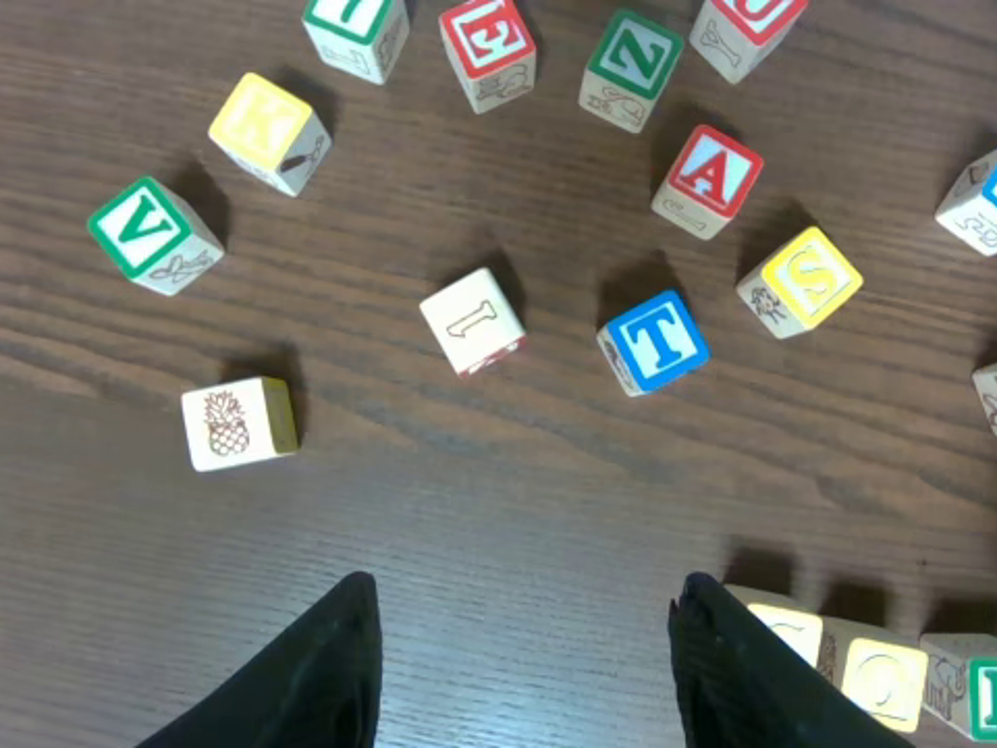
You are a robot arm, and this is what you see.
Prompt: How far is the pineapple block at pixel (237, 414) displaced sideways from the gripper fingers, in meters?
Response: left 0.104

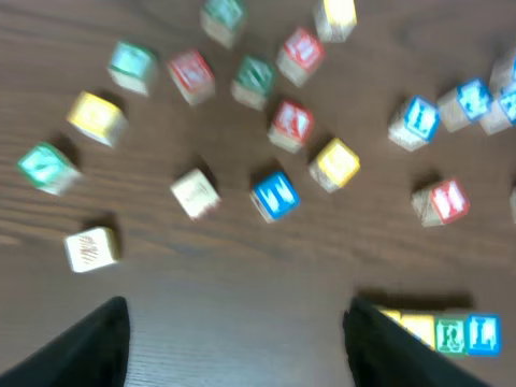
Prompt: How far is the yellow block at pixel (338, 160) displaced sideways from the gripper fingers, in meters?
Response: right 0.094

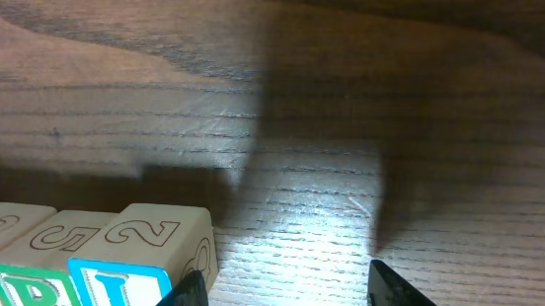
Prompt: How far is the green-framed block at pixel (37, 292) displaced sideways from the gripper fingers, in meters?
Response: left 0.070

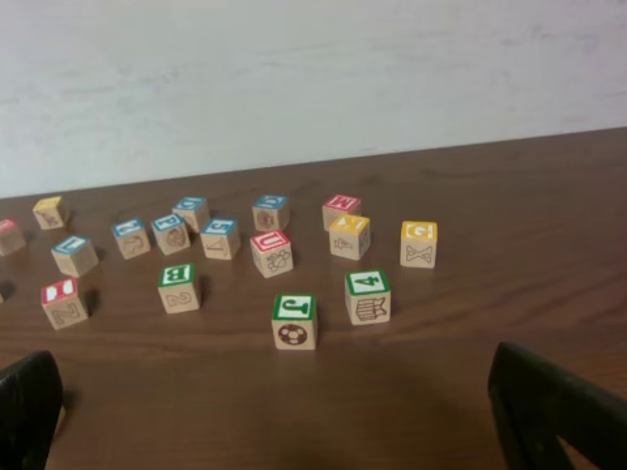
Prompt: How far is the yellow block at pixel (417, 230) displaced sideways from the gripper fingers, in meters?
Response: right 0.133

